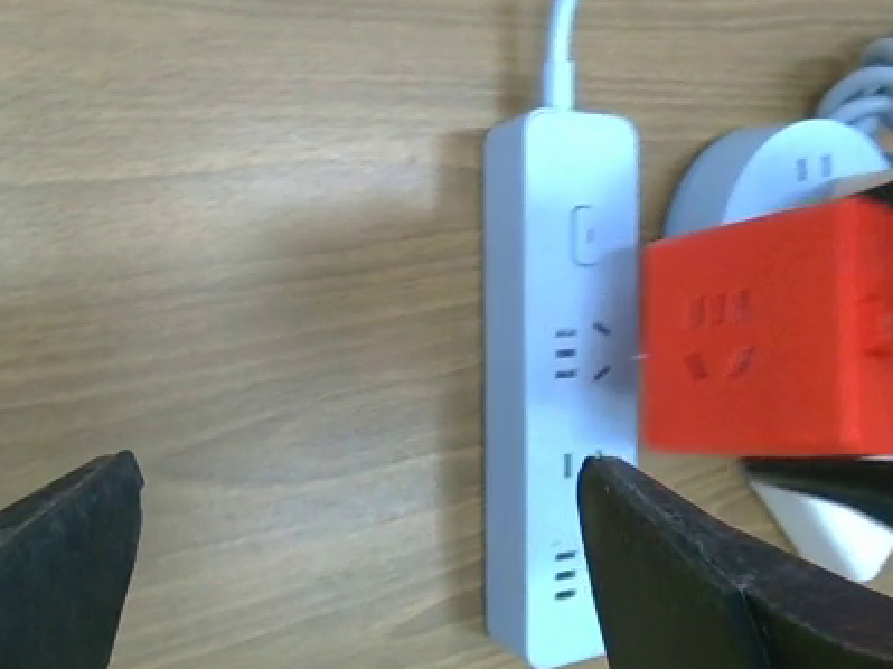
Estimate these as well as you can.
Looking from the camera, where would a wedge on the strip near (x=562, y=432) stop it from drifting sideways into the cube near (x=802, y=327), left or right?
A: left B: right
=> B
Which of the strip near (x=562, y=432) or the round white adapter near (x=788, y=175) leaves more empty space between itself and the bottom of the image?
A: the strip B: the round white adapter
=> B
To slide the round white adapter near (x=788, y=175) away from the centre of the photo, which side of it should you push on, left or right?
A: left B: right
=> A
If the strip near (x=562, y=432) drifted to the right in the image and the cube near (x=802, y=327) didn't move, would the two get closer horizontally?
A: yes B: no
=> A
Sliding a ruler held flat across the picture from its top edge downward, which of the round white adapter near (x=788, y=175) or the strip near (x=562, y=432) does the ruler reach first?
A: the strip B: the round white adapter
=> B
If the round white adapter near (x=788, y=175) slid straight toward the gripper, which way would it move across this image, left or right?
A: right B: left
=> B
